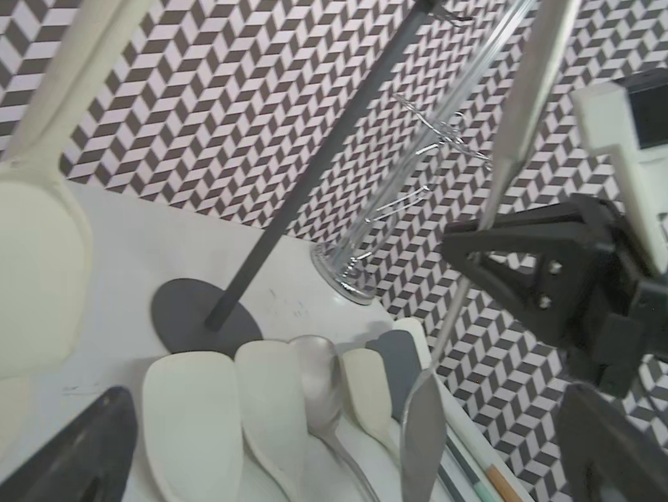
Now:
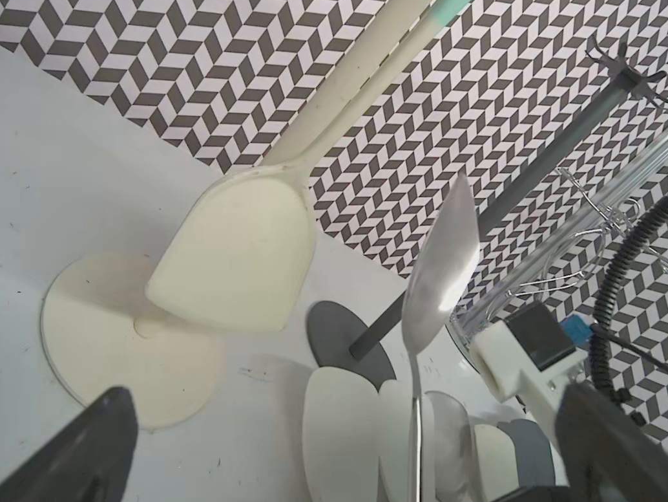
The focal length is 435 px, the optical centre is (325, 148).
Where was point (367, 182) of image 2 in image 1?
[206, 143]
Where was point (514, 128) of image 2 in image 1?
[348, 61]
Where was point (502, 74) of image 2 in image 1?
[327, 8]
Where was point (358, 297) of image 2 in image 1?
[213, 265]
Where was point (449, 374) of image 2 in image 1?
[321, 312]
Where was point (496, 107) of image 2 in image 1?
[327, 42]
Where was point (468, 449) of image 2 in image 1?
[339, 378]
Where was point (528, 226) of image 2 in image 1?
[378, 153]
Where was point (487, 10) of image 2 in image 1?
out of view
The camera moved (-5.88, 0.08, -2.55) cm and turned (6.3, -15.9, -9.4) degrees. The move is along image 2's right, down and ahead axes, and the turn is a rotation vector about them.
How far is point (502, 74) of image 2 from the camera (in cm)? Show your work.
Same point in image 1: (327, 8)
Lens distortion: small, but non-square pixels can throw off triangulation
Depth by eye ≈ 66.7 cm
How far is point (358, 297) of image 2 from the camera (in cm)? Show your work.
Same point in image 1: (213, 265)
Lens distortion: small, but non-square pixels can throw off triangulation
Depth by eye ≈ 63.0 cm
